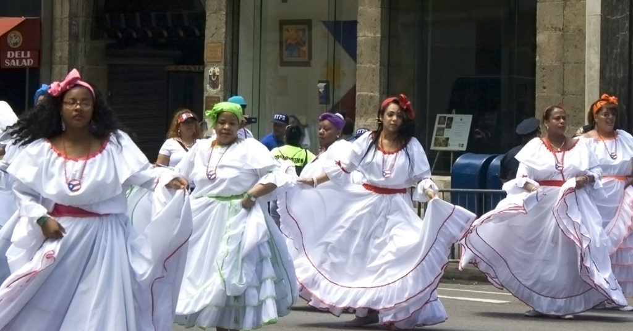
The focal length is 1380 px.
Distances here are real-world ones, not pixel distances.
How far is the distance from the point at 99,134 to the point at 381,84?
12471 millimetres

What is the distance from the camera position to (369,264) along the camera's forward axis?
10992 mm

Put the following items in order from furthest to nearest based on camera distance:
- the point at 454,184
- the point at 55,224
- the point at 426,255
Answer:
the point at 454,184, the point at 426,255, the point at 55,224

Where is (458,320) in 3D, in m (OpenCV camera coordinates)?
(1.19, 1.30, 11.61)

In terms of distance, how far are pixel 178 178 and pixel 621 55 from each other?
11410mm

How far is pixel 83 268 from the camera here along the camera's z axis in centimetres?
756

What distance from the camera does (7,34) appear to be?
969 inches

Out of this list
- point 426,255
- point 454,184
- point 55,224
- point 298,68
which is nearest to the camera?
point 55,224

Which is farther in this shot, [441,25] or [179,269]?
[441,25]

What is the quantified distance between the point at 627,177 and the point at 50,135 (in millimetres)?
6588

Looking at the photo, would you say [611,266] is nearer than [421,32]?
Yes

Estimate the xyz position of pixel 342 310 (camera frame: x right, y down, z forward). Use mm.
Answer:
(204, 1152, 10969)

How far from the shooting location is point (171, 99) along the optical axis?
77.8 ft

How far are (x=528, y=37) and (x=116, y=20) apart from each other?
8.40 metres

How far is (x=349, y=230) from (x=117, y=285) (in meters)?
3.97

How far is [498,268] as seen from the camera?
1194 cm

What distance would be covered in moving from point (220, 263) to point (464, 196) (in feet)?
22.3

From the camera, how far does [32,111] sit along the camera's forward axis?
7875 mm

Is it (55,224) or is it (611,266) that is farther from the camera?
(611,266)

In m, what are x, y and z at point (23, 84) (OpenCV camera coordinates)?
(-5.50, -1.53, 25.92)

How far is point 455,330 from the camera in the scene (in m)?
10.9

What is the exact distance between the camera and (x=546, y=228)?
11.9 meters

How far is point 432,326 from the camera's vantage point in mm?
11164
